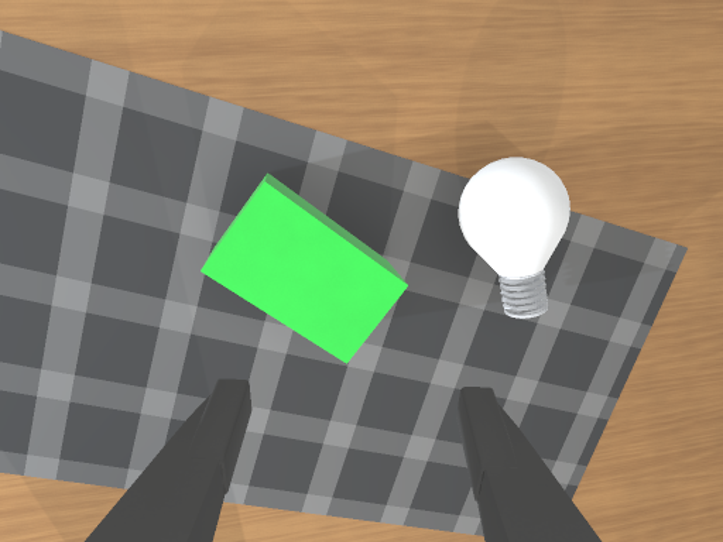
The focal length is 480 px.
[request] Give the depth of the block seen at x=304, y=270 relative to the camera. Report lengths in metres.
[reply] It's roughly 0.235 metres from the lens.
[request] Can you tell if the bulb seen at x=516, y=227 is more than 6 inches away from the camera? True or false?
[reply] true
